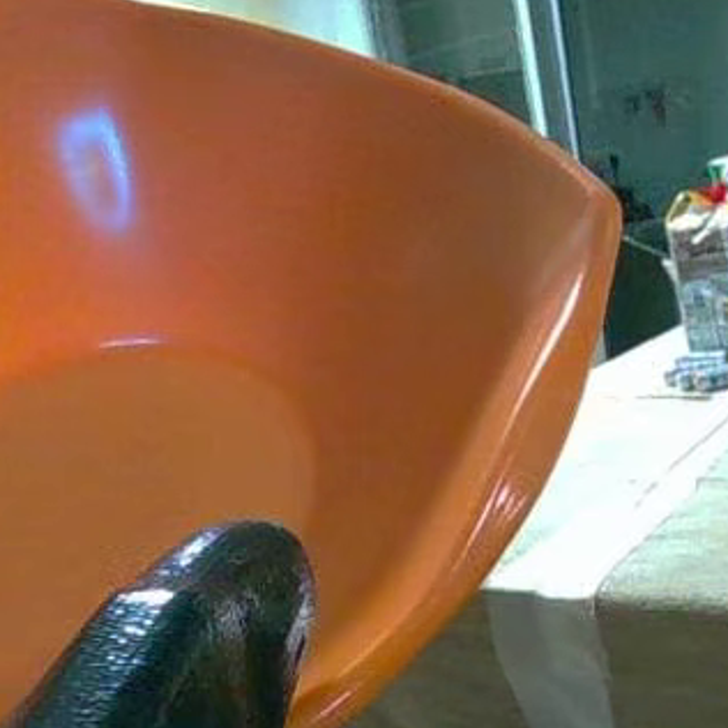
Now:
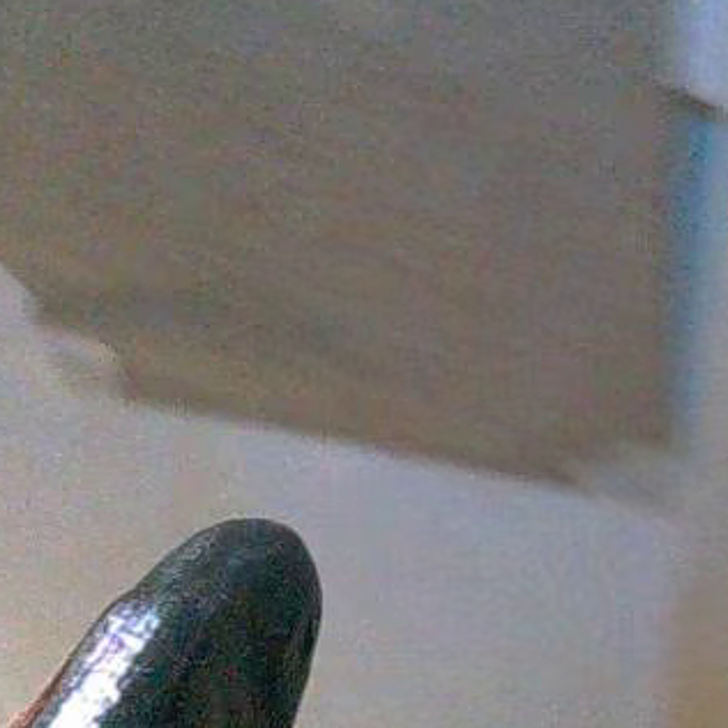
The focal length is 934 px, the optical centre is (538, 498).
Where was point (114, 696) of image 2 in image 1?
on the gripper
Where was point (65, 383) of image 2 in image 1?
out of view
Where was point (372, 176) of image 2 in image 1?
out of view
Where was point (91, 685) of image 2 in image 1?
on the gripper
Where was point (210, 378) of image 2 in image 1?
out of view
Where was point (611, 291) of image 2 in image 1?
out of view
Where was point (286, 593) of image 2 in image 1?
on the gripper
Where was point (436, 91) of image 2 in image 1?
out of view
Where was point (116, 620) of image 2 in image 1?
on the gripper
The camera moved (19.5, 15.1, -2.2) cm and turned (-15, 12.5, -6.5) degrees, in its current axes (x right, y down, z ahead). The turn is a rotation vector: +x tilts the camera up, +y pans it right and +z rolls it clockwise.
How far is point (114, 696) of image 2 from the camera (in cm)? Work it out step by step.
Same point in image 1: it moves with the camera, so can't triangulate
Estimated depth ≈ 6.7 cm
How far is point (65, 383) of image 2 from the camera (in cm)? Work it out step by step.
Same point in image 1: out of view, so can't triangulate
Estimated depth ≈ 46.7 cm
